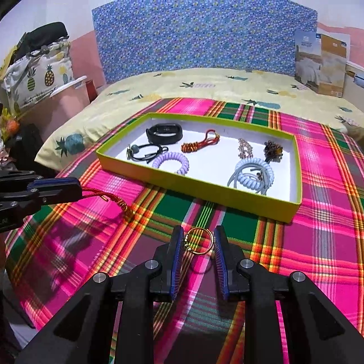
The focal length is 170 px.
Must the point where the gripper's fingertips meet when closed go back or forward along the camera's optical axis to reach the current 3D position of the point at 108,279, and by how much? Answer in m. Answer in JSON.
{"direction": "back", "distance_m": 0.061}

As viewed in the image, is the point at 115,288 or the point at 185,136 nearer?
the point at 115,288

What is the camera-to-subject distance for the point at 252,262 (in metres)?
0.073

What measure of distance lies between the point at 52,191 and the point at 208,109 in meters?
0.370

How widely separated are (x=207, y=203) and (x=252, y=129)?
15.4 cm

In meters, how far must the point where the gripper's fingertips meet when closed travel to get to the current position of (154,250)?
0.057

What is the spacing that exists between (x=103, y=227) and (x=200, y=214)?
0.374ft

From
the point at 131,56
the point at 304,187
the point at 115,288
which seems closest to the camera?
the point at 115,288

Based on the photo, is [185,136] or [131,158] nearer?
[131,158]

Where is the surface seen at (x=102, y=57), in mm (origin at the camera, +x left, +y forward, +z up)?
(725, 1106, 1087)

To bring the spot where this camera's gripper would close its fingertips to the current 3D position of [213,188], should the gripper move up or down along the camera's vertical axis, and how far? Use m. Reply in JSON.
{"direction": "up", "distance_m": 0.034}

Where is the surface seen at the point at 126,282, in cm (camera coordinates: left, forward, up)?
(2.6, 6.5, -4.4)

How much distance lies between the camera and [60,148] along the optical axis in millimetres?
600

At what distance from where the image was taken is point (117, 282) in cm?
6.8

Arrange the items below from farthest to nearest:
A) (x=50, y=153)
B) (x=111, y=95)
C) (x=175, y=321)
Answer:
1. (x=111, y=95)
2. (x=50, y=153)
3. (x=175, y=321)

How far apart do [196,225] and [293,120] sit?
1.156ft

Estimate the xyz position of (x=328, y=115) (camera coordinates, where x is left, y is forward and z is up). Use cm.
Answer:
(-67.8, 54.7, 32.6)

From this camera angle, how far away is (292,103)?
0.628 meters

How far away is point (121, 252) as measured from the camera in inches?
6.22

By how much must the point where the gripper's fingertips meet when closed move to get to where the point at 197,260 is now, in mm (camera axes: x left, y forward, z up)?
(-1, 19, -31)

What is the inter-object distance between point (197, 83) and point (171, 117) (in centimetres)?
77.2

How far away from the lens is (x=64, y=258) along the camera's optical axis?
0.152 meters

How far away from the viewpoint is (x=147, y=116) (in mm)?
327

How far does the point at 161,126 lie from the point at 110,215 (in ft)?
0.623

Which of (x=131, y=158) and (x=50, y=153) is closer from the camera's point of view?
(x=131, y=158)

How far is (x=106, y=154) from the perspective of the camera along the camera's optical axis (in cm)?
26.1

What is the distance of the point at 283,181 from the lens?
200mm
